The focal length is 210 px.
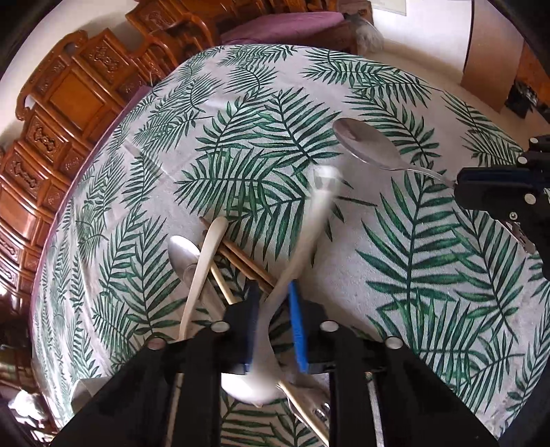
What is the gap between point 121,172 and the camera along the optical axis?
252 mm

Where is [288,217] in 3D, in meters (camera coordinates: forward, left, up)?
(0.152, -0.010, 0.012)

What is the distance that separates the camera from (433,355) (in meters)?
0.092

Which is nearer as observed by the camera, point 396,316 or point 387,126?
point 396,316

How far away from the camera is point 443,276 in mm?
107

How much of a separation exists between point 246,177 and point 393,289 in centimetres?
14.2

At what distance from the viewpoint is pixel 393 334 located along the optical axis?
10.7 centimetres

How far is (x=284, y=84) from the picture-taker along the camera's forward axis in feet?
0.692

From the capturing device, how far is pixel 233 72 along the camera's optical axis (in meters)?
0.259

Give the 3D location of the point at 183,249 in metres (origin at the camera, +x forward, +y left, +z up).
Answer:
(0.156, 0.073, -0.012)

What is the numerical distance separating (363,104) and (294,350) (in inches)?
8.74

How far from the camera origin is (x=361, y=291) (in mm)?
122

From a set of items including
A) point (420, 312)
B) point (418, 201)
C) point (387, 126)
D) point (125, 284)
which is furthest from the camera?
point (125, 284)

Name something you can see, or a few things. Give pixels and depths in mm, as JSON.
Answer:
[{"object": "pale-handled utensil", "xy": [206, 254], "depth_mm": 150}, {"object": "white spoon", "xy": [309, 234], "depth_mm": 143}]

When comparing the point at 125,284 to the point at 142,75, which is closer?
the point at 125,284

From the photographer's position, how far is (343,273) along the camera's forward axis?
5.07 inches

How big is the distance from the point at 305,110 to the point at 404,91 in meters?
0.121

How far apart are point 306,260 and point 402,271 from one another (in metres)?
0.065
